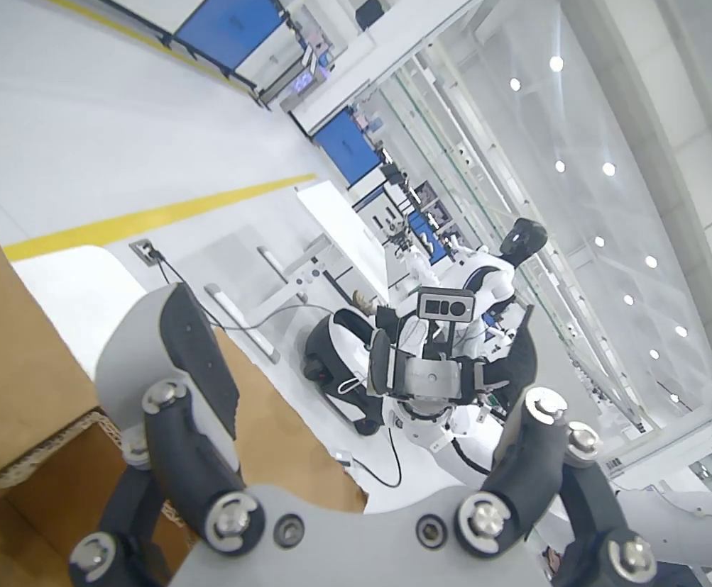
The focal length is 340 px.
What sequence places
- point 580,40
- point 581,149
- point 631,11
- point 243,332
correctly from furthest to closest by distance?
1. point 581,149
2. point 580,40
3. point 631,11
4. point 243,332

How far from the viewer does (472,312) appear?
389mm

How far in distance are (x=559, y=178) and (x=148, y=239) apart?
1033.3cm

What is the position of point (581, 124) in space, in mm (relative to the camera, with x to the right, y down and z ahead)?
(5470, -4134, 7915)

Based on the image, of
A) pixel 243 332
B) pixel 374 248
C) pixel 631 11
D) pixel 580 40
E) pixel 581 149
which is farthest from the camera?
pixel 581 149

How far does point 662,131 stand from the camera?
19.947ft

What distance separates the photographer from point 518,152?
29.625 ft

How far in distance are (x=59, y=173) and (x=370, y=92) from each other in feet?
24.484

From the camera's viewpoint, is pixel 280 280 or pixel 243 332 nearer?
pixel 243 332

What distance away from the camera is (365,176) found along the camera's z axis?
7768 millimetres

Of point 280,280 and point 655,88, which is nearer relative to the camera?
point 280,280

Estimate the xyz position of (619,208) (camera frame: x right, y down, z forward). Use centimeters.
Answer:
(657.3, -214.2, 812.1)

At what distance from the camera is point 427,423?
16.54 inches

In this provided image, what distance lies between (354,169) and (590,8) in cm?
568.5

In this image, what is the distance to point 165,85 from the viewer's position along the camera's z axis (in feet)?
8.918

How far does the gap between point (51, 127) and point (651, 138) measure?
31.400 feet

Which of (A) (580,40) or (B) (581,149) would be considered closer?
(A) (580,40)

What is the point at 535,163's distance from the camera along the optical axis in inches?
355.96

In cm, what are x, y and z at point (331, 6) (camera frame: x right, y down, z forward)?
(-55.6, -639.7, 728.6)

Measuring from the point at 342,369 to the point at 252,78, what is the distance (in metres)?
5.181

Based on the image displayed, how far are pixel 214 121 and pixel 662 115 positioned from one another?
7977 millimetres

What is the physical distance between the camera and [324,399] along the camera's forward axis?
189.1 centimetres

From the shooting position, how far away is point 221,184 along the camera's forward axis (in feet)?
8.175
